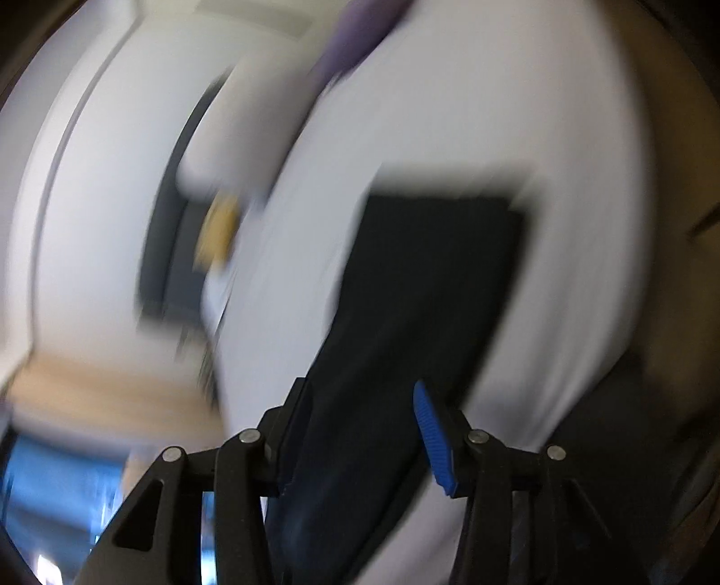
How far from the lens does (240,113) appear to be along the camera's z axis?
0.769 m

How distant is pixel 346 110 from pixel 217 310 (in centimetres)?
146.4

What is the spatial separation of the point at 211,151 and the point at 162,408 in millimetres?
1900

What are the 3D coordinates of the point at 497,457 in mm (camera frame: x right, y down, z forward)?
(40, 43, 67)

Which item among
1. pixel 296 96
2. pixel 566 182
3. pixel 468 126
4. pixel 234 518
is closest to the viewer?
pixel 234 518

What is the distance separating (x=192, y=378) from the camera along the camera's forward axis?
87.10 inches

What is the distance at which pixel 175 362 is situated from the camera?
2.114 m

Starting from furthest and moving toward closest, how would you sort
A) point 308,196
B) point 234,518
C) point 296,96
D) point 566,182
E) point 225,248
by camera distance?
point 225,248
point 296,96
point 308,196
point 566,182
point 234,518

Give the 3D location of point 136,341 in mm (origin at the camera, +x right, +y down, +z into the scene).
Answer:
(-2031, 266, 1878)

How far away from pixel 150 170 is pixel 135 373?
5.946ft

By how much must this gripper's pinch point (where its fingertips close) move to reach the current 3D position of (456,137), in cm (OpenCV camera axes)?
(9.9, -22.3, 11.1)

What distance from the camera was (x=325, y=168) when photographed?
538 mm

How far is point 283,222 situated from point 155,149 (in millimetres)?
1975

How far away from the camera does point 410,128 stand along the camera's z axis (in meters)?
0.308

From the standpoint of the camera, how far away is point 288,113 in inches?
33.41

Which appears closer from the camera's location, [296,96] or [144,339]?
[296,96]

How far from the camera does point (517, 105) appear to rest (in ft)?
0.580

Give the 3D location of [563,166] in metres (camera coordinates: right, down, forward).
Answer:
(0.152, -0.110, 0.146)

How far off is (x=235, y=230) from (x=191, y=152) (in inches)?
27.38

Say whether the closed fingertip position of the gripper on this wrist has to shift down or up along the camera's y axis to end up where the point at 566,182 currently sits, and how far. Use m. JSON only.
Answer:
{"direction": "up", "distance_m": 0.132}

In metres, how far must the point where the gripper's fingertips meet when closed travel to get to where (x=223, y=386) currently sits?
1.246

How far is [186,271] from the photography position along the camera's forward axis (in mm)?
1854

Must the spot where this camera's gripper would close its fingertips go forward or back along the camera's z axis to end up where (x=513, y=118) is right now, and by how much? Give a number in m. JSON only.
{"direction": "forward", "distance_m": 0.053}

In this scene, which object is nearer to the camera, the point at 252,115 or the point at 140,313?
the point at 252,115

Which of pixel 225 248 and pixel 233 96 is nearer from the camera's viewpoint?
pixel 233 96

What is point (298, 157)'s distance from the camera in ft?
2.584

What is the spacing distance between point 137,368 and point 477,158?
286.0cm
